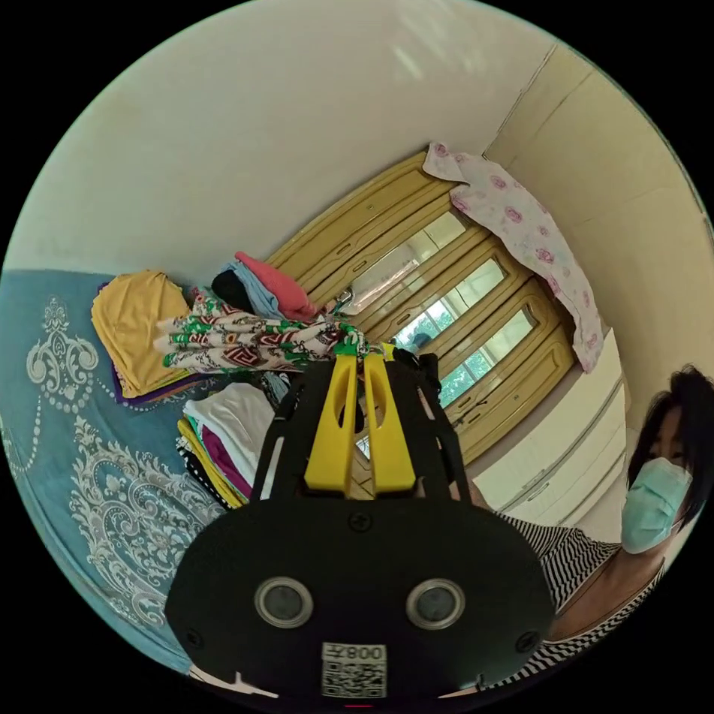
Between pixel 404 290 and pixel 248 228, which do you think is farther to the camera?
pixel 404 290

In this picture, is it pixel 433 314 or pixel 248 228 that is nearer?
pixel 248 228

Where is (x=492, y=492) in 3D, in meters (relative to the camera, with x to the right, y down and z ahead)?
(1.377, 1.364, 1.593)

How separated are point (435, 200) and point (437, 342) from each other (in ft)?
3.71

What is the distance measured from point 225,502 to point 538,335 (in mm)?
2301

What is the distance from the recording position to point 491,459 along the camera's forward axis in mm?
1574

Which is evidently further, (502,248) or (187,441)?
(502,248)

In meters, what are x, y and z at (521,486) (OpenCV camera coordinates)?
(1.773, 1.384, 1.578)

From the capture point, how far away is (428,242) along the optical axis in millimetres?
1416

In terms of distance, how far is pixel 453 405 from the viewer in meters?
1.54

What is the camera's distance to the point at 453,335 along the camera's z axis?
4.891 ft

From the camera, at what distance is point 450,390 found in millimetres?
1555

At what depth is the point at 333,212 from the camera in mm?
1398

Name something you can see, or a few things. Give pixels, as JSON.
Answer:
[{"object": "printed short-sleeve shirt", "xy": [252, 342]}, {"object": "bedspread", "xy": [64, 446]}]

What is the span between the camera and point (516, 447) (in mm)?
1511

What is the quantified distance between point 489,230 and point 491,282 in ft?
1.40

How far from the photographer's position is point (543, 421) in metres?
1.46

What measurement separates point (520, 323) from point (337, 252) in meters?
1.60
